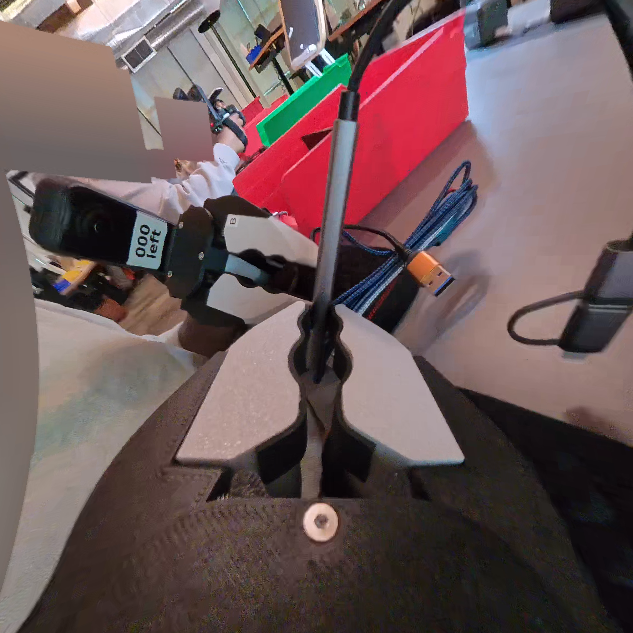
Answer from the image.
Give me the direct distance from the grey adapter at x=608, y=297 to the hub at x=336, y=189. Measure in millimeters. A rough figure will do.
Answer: About 98 millimetres.
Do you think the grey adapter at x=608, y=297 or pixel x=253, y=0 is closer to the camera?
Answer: The grey adapter at x=608, y=297.
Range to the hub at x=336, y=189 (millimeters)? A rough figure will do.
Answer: About 102 millimetres.
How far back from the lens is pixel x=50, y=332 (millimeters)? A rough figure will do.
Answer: About 218 millimetres.
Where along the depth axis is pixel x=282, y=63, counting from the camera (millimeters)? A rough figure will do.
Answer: About 4380 millimetres.
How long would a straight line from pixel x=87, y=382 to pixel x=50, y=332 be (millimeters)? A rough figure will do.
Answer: About 71 millimetres.
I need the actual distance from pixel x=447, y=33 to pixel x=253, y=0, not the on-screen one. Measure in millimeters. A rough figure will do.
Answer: About 6957 millimetres.
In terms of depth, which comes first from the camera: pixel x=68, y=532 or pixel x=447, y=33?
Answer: Pixel x=68, y=532.
